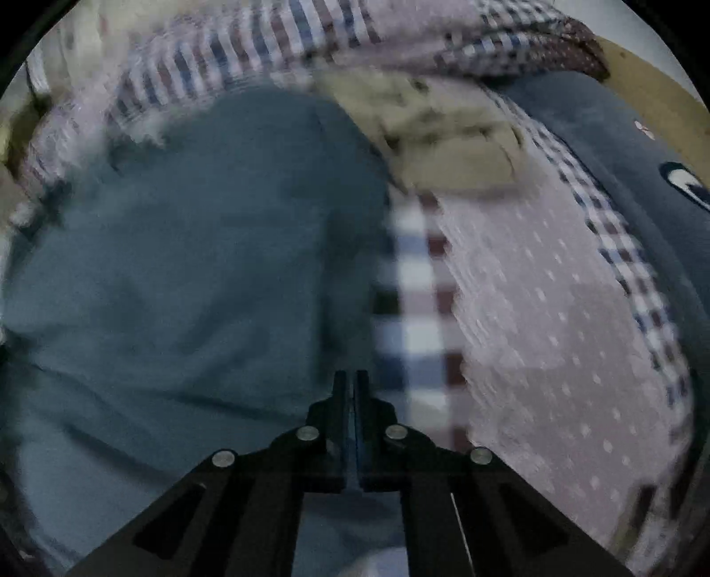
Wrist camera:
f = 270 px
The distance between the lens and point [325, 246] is 186 mm.
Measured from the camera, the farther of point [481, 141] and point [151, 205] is point [481, 141].
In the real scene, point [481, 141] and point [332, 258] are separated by 182 mm, point to point.
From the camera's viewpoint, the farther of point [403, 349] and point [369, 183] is point [369, 183].
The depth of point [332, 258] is 188 mm.
